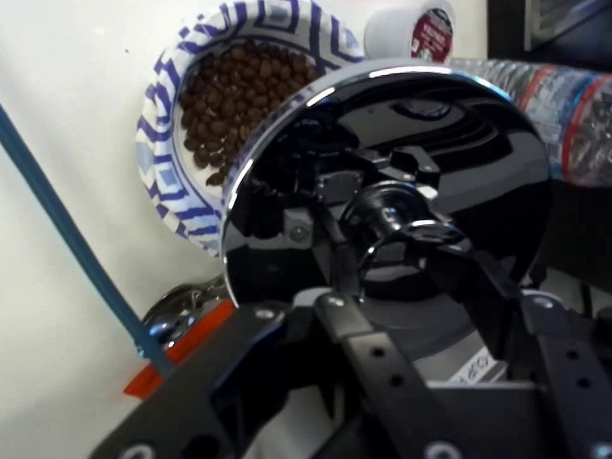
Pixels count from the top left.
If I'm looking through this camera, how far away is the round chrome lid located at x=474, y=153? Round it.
0.16 m
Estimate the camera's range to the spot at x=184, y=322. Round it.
0.30 m
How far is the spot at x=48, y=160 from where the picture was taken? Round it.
0.24 m
